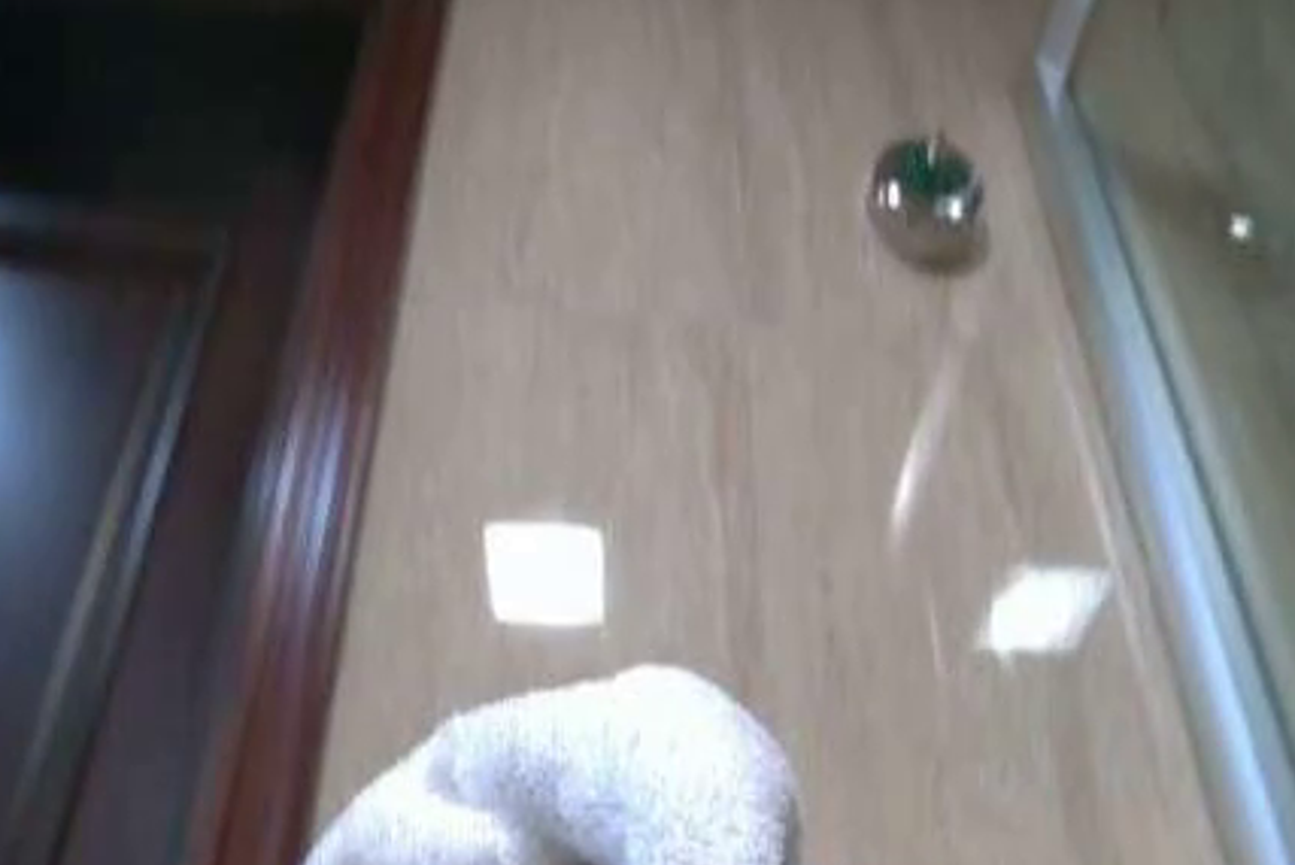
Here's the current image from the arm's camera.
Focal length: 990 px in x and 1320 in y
Q1. Determine the physical width of the small round metal fitting. Answer in a sentence.
A1. The span of the small round metal fitting from edge to edge is 0.090 m.

Q2. Please identify which of the small round metal fitting and the towel is nearest the camera. Answer in a sentence.
A2. Of the towel and the small round metal fitting, the one nearer the lens is the towel.

Q3. how far between the small round metal fitting and the towel
Answer in a sentence.
A3. The estimated distance from the towel to the small round metal fitting is 0.648 m.

